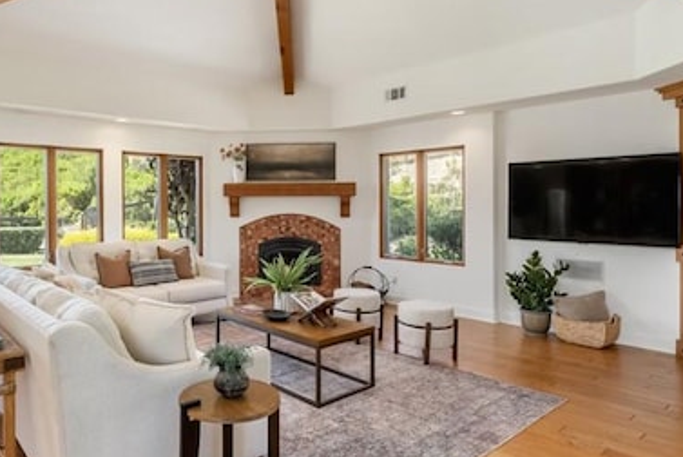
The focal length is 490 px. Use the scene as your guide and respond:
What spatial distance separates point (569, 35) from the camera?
16.5ft

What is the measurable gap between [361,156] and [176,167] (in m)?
2.67

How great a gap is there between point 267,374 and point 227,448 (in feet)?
1.72

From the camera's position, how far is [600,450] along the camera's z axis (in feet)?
10.4

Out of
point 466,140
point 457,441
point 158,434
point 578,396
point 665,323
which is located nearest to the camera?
point 158,434

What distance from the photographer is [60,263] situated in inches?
196

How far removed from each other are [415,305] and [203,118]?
12.3ft

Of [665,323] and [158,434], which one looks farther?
[665,323]

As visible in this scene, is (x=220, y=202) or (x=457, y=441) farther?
(x=220, y=202)

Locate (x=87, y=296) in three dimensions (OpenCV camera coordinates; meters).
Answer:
(-1.48, 0.40, 2.66)

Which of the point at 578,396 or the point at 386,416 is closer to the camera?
the point at 386,416

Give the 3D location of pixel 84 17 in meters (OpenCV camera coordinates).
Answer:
(-2.54, -2.08, 4.45)

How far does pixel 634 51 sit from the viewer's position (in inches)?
183

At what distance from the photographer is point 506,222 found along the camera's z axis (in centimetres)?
633

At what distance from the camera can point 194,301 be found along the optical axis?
5.46 meters

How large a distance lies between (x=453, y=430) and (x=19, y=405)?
2.56 meters

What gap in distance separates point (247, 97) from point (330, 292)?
3.03 m

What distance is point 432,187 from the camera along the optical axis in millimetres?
6881

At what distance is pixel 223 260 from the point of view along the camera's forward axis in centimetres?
703

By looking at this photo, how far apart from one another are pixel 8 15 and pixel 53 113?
4.30 ft

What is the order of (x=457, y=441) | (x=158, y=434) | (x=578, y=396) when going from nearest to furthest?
(x=158, y=434), (x=457, y=441), (x=578, y=396)

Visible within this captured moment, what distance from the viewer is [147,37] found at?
5.05 m

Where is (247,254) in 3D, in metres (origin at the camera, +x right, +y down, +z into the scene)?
(-1.43, 0.38, 7.10)
